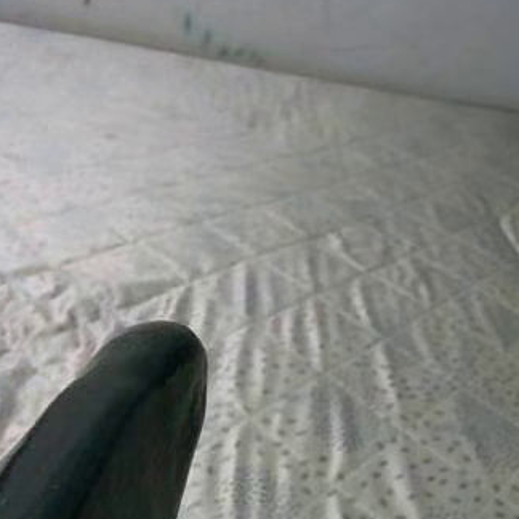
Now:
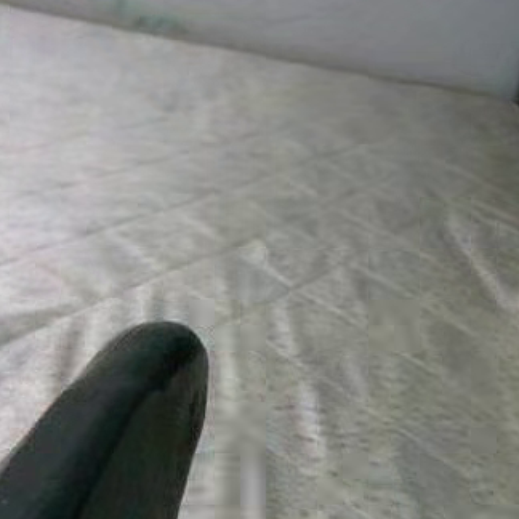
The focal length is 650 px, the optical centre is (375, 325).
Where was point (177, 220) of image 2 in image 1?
[263, 215]
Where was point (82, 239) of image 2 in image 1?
[186, 228]
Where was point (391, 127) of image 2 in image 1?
[448, 143]
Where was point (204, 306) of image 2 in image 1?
[289, 284]
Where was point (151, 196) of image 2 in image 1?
[241, 196]
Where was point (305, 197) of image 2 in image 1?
[372, 200]
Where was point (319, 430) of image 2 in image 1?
[390, 383]
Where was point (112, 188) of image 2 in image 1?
[209, 188]
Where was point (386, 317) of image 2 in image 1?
[447, 299]
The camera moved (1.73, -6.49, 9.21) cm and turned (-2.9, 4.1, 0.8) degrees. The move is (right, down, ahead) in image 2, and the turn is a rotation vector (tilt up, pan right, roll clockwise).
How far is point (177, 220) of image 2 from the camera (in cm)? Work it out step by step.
Same point in image 1: (263, 215)
Lens distortion: small
Without the rotation = (263, 215) rotated by (2.9, -4.1, -0.8) degrees = (211, 181)
Disparity in y = 181 - 220 = -39 px
Pixels from centre = 181 - 325 = -144 px
Depth = (focal length × move down - pixels from centre × move ahead) / disparity = (650 × (-6.49) - (-144) × 9.21) / (-39) = (-4218.5 - (-1326.24)) / (-39) = -2892.26 / (-39) = 74.2 cm
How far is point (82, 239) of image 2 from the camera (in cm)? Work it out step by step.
Same point in image 1: (186, 228)
Lens distortion: small
Without the rotation = (186, 228) rotated by (2.9, -4.1, -0.8) degrees = (131, 194)
Disparity in x = 131 - 82 = 49 px
Pixels from centre = 131 - 375 = -244 px
Depth = (focal length × move right - pixels from centre × move ahead) / disparity = (650 × 1.73 - (-244) × 9.21) / 49 = (1124.5 - (-2247.24)) / 49 = 3371.74 / 49 = 68.8 cm
